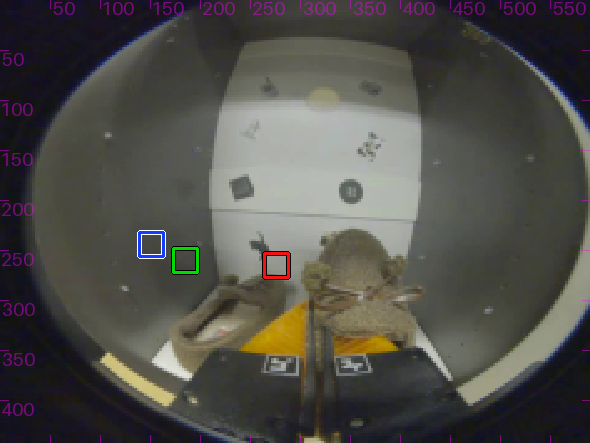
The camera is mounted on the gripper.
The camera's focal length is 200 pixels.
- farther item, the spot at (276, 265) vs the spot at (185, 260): the spot at (276, 265)
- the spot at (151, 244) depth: 18.1 cm
